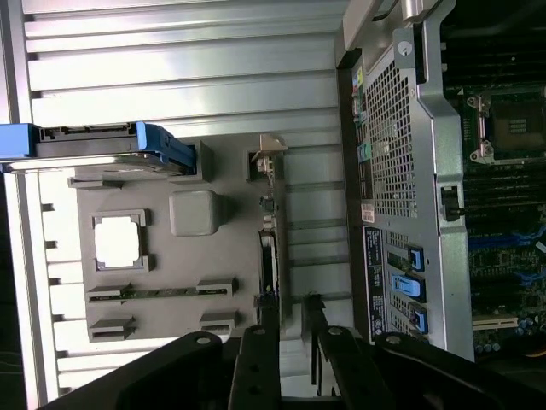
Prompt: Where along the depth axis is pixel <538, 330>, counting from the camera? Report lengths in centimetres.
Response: 34.6 cm

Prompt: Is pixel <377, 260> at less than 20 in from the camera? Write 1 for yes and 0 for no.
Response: 1

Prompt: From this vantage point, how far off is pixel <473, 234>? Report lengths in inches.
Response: 13.4 in

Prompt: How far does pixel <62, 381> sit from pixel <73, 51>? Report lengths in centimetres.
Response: 35.7 cm

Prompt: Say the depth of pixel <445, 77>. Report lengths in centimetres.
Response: 33.3 cm

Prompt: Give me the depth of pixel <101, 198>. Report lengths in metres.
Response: 0.349 m

